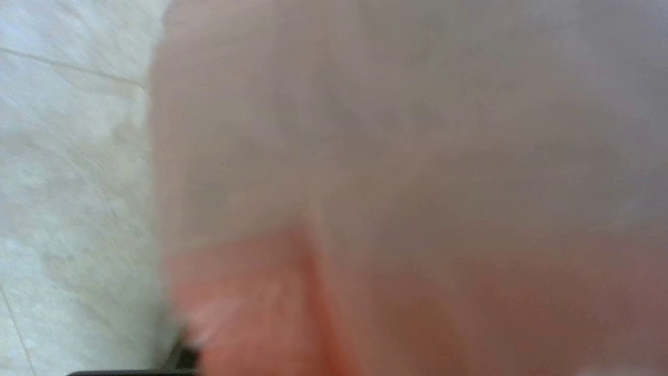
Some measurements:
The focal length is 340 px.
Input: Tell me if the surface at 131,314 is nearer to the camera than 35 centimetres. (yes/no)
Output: no
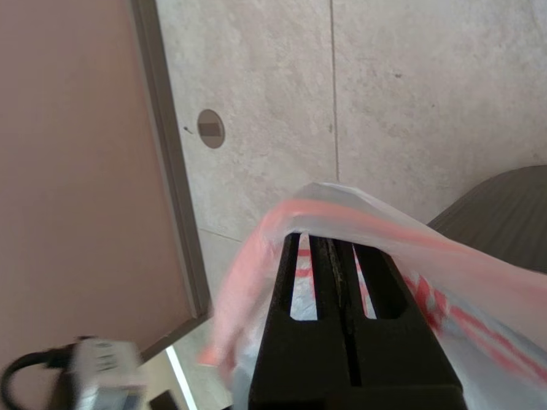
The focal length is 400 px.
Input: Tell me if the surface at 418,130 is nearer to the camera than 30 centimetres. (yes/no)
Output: no
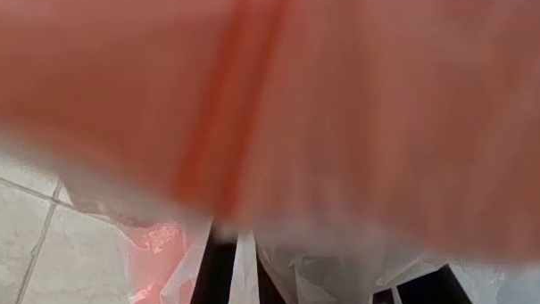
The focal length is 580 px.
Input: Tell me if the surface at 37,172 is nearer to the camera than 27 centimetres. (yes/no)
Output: no
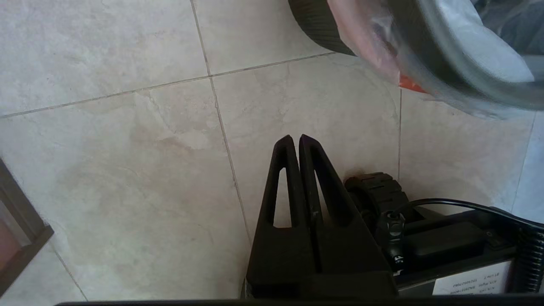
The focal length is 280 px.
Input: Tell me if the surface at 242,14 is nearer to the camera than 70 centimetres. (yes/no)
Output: yes
